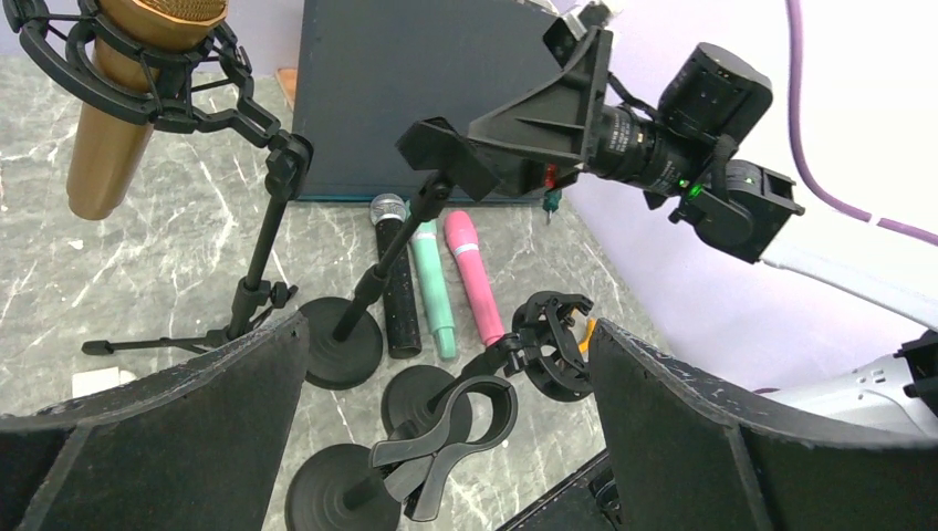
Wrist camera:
How far the fingers are from the gold microphone? In centimetres, please. Leave out the unit.
17.4
